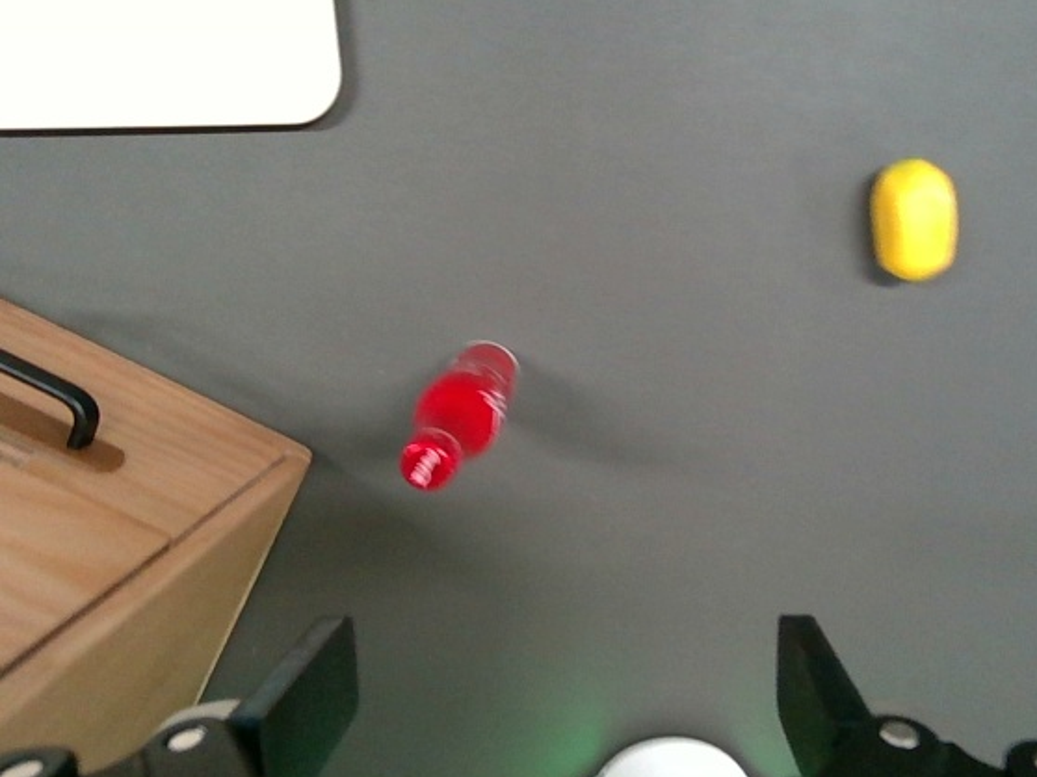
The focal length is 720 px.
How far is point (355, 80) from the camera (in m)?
0.489
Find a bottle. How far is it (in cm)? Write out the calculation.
Position in the image: (459, 411)
Endpoints: (428, 387), (490, 446)
Span in the image = √((490 − 428)² + (446 − 387)²) = 86 px
Physical span ≈ 5.2 cm
Distance = focal length × physical span / span in the image = 720 × 5.2 / 86 = 43.5 cm
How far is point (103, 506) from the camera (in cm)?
38.5
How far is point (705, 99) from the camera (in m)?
0.497
